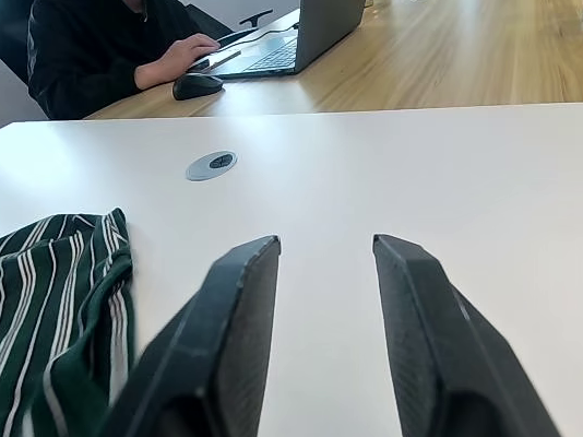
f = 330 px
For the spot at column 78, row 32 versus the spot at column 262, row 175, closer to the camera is the spot at column 262, row 175.
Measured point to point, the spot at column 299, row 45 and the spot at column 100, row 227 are 0.432 m apart.
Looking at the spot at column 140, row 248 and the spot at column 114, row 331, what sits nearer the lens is the spot at column 114, row 331.
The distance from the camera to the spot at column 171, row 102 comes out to 0.708 m.
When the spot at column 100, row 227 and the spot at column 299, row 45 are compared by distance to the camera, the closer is the spot at column 100, row 227.
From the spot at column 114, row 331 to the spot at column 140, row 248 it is 0.090 m.
